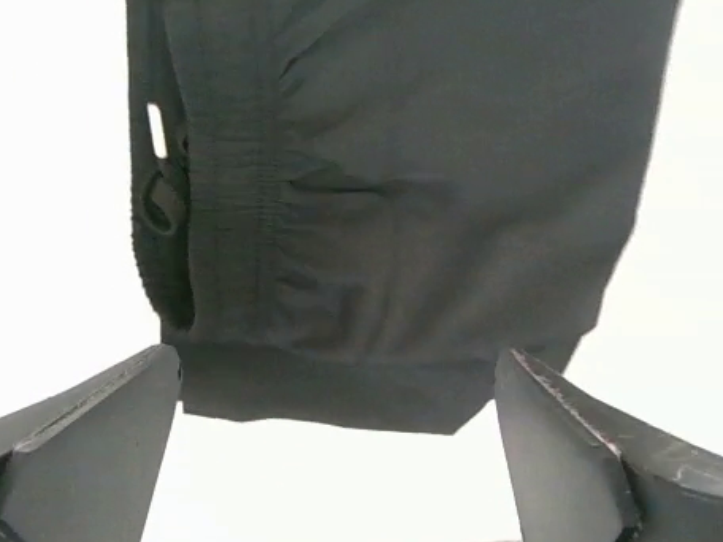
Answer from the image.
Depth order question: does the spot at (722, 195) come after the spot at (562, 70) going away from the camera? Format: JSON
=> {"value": true}
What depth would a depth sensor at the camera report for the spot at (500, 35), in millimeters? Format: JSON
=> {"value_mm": 276}
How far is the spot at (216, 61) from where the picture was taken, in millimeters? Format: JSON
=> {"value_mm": 258}
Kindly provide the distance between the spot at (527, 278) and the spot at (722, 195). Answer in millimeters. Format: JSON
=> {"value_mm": 137}
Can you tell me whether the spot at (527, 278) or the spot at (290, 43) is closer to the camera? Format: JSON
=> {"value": "spot at (290, 43)"}
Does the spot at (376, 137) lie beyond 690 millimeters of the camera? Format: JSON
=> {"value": false}
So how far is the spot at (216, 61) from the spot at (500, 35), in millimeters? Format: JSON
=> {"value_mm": 123}
